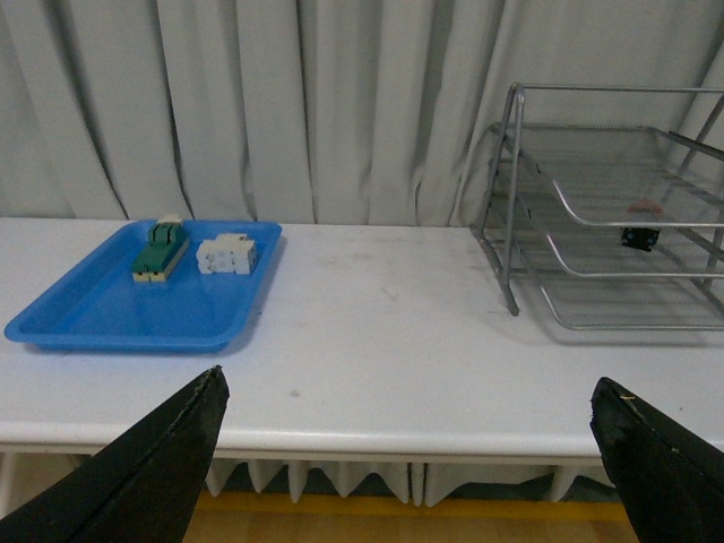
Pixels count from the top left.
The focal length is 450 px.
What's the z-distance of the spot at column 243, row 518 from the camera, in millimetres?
Approximately 1134 mm

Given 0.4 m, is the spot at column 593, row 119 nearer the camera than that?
Nope

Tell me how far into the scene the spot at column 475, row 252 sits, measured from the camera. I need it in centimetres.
Approximately 74 cm

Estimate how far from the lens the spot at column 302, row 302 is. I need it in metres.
Approximately 0.60 m

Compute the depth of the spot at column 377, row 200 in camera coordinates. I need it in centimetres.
Approximately 77 cm

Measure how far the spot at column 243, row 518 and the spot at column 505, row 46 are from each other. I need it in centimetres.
Approximately 117 cm

